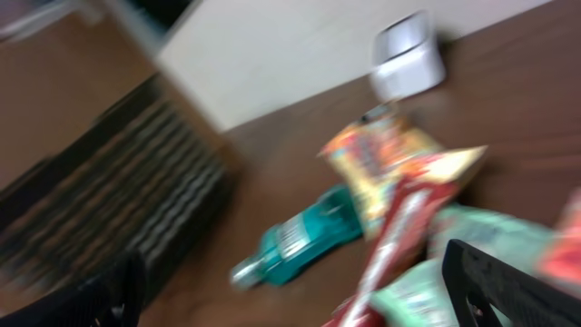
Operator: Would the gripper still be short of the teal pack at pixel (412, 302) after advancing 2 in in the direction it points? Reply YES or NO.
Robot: YES
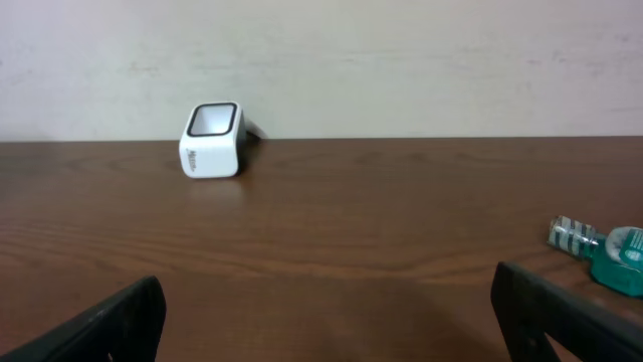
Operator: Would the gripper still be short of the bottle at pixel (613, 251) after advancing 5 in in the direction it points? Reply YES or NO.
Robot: YES
